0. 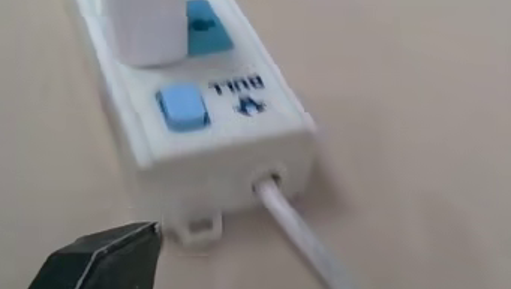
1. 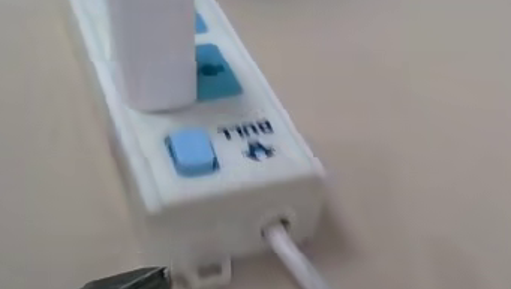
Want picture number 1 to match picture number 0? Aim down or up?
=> down
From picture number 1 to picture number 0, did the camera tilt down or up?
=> down
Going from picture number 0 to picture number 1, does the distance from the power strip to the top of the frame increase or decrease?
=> increase
